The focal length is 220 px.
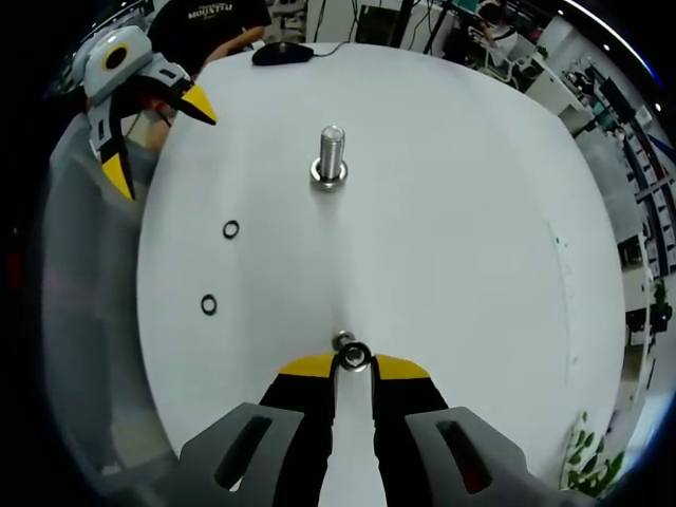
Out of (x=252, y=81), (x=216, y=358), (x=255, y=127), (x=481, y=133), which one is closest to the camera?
(x=216, y=358)

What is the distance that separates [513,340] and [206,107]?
40.7cm

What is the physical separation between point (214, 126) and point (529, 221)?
46.1cm

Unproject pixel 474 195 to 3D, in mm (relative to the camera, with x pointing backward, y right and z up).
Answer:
(-237, 159, 77)

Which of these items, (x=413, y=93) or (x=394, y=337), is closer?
(x=394, y=337)

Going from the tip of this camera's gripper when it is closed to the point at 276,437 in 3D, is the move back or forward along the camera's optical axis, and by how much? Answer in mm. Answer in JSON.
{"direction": "back", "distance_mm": 82}

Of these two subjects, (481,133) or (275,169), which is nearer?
(275,169)

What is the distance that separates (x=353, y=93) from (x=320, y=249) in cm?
24.0

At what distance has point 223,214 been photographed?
19.6 cm

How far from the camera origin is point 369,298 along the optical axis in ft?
0.632

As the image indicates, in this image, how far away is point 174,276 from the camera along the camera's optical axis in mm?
175

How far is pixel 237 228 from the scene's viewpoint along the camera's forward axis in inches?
7.63

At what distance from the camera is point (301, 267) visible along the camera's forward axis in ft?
0.632

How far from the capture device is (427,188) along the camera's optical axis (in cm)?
22.9

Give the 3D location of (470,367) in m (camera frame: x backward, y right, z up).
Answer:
(-0.186, 0.129, -0.113)

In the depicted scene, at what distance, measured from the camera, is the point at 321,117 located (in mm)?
240

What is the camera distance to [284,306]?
0.600 feet

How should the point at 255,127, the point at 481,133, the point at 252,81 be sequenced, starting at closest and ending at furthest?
the point at 255,127, the point at 252,81, the point at 481,133

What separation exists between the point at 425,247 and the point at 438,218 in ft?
0.130

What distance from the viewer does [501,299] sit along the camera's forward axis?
0.208 metres

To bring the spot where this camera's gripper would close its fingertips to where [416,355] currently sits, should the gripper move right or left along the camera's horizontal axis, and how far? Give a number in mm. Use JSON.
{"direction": "right", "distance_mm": 61}

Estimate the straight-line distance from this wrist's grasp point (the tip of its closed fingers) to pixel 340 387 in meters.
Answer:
0.067

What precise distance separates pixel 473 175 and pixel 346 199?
0.581ft

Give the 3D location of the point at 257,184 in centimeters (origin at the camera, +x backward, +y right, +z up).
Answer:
(-20.7, -9.0, 7.5)

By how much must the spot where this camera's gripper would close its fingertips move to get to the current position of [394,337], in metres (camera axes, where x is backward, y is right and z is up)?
(-0.061, 0.039, -0.009)

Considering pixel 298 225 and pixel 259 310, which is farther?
pixel 298 225

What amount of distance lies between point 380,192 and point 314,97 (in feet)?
0.577
